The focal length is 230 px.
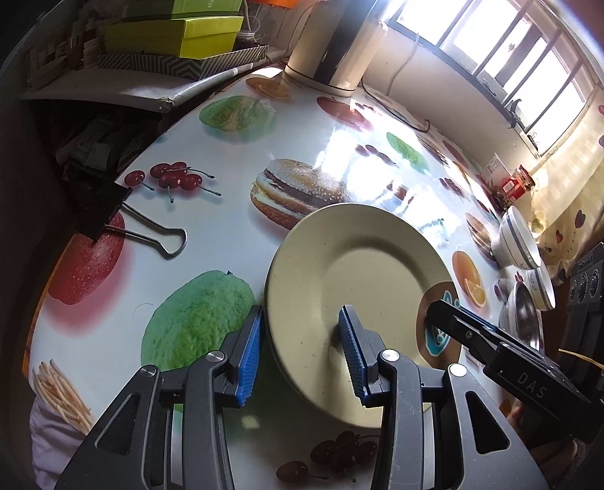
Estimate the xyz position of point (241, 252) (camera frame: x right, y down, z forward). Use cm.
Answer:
(-3.9, 0.0, 15.0)

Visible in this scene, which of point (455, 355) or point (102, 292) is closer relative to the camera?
point (102, 292)

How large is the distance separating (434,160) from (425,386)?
0.420 m

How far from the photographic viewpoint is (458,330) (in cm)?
11.7

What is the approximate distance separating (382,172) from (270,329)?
0.758 ft

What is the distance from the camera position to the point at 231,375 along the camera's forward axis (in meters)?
0.072

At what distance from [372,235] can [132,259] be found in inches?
6.36

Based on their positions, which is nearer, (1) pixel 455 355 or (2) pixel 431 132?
(1) pixel 455 355

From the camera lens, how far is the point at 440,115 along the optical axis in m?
0.511

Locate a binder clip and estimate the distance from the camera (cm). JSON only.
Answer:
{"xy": [125, 222], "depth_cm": 12.8}

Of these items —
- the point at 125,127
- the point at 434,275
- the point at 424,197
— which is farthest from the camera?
the point at 125,127

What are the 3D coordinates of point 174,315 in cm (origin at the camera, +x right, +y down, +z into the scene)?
(-7.3, 3.6, 11.7)

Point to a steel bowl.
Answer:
(523, 320)

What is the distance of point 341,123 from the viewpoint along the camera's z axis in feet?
0.928

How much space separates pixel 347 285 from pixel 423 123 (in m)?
0.575

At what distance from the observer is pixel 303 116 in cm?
25.9

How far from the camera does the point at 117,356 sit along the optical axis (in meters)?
0.091

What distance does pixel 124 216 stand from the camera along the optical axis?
5.12 inches

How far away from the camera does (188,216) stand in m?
0.148
